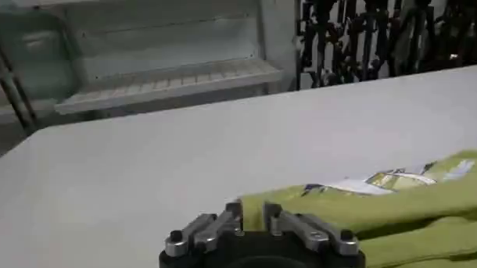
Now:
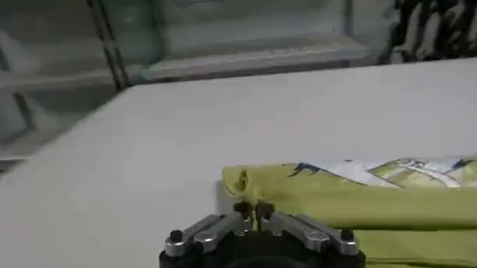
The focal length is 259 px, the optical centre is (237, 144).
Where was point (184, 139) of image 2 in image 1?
[102, 187]
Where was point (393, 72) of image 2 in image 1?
[301, 97]
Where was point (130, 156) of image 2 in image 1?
[37, 216]
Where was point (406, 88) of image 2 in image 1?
[311, 112]
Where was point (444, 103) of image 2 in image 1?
[340, 124]
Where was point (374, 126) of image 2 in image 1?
[287, 151]
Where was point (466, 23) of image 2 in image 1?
[353, 49]
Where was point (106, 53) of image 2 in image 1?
[4, 87]
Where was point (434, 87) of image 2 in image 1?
[332, 110]
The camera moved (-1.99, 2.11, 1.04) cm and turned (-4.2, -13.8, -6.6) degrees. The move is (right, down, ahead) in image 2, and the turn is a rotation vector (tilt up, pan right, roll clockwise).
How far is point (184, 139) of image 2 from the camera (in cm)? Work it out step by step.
Match in image 1: (102, 187)
Lens distortion: small
With the camera's turn undone = (102, 187) rotated by (4.2, 13.8, 6.6) degrees = (172, 154)
Parallax in y = 154 − 139 = 15 px
Pixels from centre = 154 − 144 = 10 px
Depth = (focal length × move down − pixels from centre × move ahead) ÷ parallax = (259 × 2.11 − 10 × 1.04) ÷ 15 = (546.49 − 10.4) ÷ 15 = 536.09 ÷ 15 = 35.7 cm
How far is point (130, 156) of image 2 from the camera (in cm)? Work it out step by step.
Match in image 1: (37, 216)
Lens distortion: small
With the camera's turn undone = (37, 216) rotated by (4.2, 13.8, 6.6) degrees = (120, 171)
Parallax in y = 171 − 156 = 15 px
Pixels from centre = 171 − 144 = 27 px
Depth = (focal length × move down − pixels from centre × move ahead) ÷ parallax = (259 × 2.11 − 27 × 1.04) ÷ 15 = (546.49 − 28.08) ÷ 15 = 518.41 ÷ 15 = 34.6 cm
